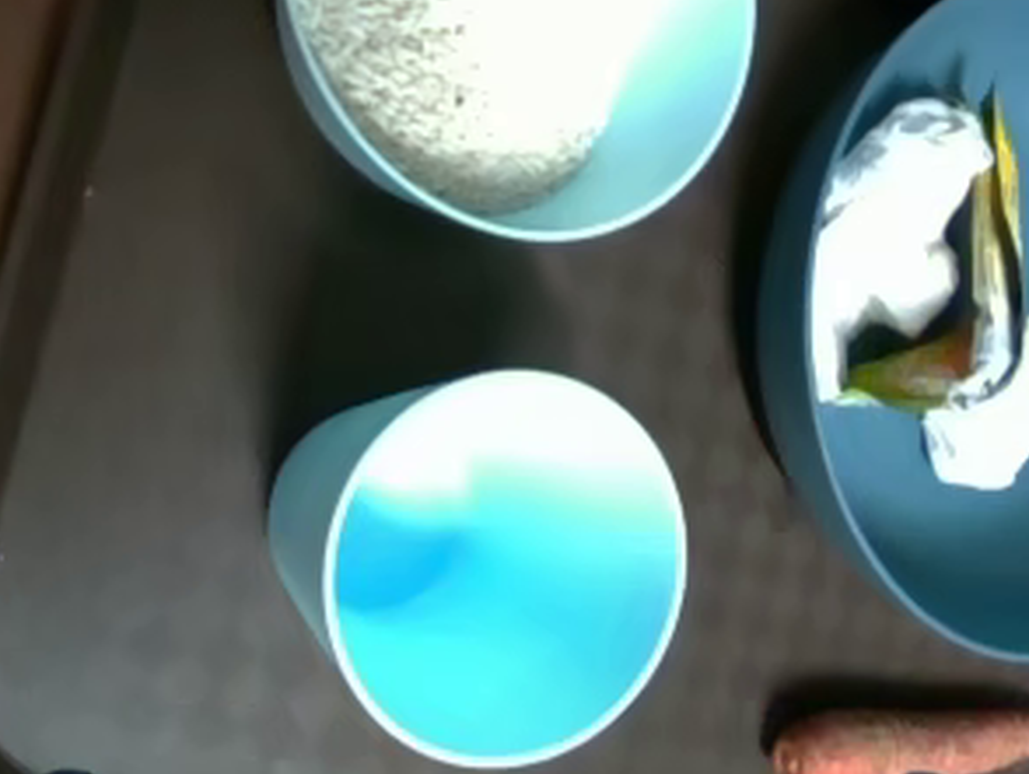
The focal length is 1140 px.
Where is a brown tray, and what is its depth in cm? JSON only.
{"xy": [236, 295], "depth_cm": 27.6}
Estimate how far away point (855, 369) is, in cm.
34.4
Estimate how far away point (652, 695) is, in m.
0.333
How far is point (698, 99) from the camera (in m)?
0.283
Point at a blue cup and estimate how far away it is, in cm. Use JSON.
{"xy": [474, 506], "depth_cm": 29.4}
